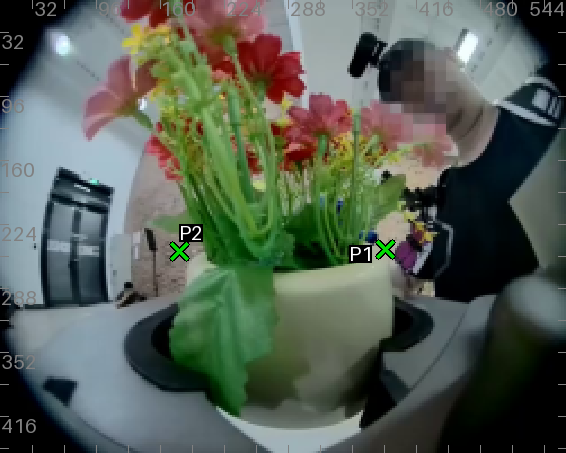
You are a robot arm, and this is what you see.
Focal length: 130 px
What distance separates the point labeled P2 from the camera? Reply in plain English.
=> Approximately 1.92 m.
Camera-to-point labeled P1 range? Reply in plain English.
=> I'd estimate 1.41 m.
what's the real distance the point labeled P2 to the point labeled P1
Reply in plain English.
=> Roughly 3.09 m in a straight line.
